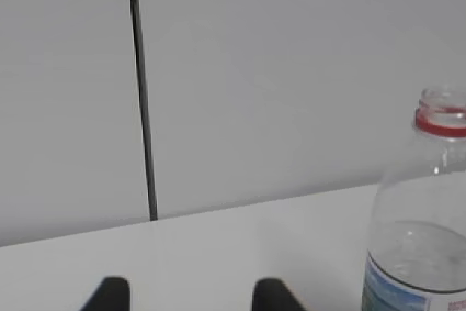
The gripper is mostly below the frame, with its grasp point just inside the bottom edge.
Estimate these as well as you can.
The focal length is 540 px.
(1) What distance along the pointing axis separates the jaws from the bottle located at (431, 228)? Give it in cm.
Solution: 14.6
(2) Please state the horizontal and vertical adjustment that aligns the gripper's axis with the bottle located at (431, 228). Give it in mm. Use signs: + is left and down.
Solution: [-123, 59]
